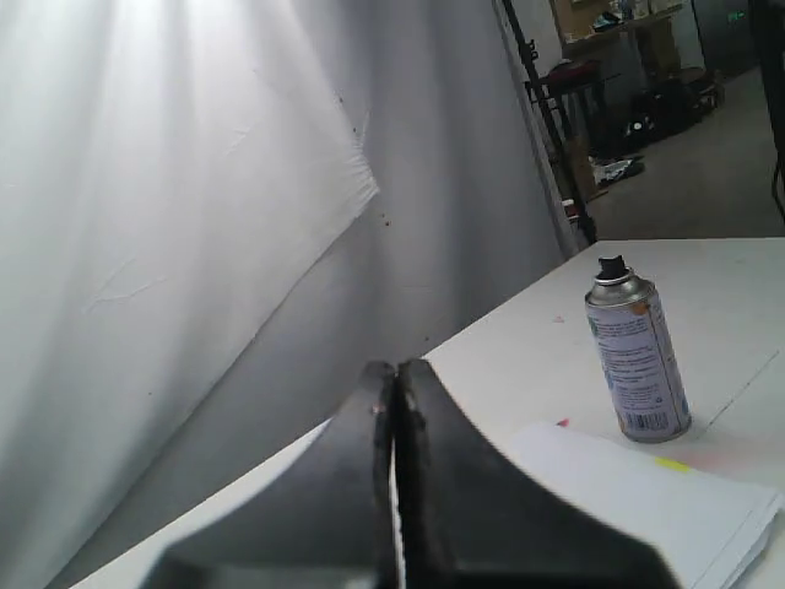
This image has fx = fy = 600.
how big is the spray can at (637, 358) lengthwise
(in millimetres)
~165 millimeters
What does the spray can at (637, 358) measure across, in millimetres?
~59 millimeters
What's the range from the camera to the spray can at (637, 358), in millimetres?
~504 millimeters
